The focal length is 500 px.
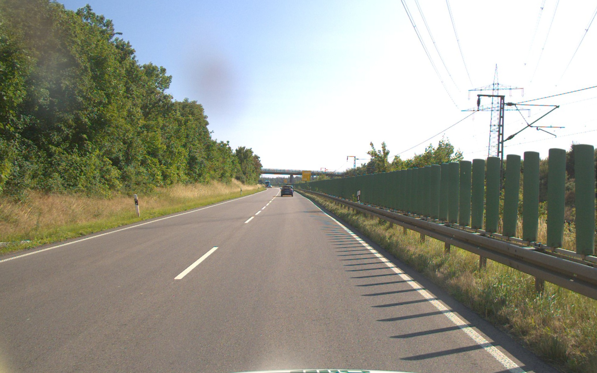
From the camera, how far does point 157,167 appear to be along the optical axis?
121 ft

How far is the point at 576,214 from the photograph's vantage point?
5.93 meters

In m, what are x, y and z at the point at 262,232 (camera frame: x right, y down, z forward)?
(-1.31, 1.49, 16.21)

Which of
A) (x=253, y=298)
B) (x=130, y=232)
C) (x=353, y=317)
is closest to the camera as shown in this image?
(x=353, y=317)

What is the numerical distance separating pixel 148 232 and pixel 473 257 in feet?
34.2

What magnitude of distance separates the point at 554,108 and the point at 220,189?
1848 inches

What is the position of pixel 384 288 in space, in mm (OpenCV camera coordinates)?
(1210, 1500, 7492)

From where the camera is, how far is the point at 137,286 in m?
7.42

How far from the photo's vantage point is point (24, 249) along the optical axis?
11777 millimetres

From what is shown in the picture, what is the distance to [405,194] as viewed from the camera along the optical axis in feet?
48.3

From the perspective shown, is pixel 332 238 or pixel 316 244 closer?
pixel 316 244

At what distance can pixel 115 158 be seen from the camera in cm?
3190

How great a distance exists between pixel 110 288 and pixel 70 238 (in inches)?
303

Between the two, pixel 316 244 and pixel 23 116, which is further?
pixel 23 116

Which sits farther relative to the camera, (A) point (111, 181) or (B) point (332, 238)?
(A) point (111, 181)

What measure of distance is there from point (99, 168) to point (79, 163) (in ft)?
7.67

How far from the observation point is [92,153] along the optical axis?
82.3 feet

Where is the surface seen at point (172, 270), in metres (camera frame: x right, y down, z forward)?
(-2.31, 1.46, 8.87)

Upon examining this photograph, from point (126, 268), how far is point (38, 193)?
43.5ft

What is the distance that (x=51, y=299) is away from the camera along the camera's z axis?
6.59 meters

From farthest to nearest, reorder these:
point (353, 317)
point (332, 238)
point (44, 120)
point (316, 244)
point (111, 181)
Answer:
point (111, 181) > point (44, 120) > point (332, 238) > point (316, 244) > point (353, 317)

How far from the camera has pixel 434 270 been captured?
8.68 meters

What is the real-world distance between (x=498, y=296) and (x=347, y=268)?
345 cm
